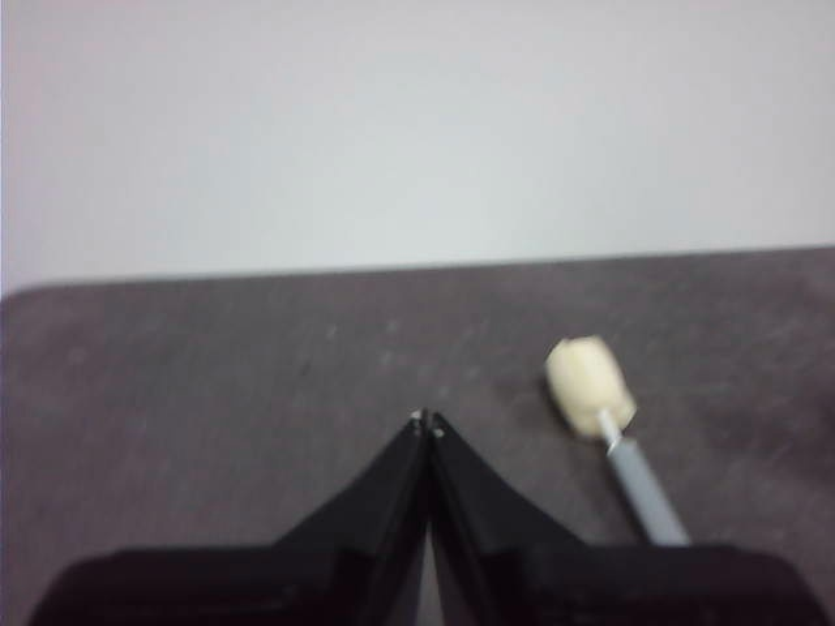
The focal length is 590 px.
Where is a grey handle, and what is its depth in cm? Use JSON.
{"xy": [654, 509], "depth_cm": 35.7}
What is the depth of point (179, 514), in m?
0.374
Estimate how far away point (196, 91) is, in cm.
67.6
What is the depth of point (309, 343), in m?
0.598
